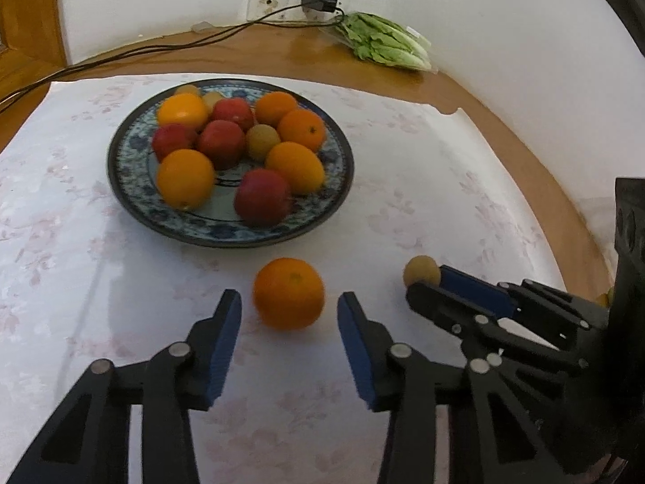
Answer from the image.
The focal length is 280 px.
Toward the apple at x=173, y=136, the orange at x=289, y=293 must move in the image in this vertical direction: up.
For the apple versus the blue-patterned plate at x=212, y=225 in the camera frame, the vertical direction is up.
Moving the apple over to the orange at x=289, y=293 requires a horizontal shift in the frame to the right.
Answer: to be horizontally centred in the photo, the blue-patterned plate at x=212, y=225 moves right.
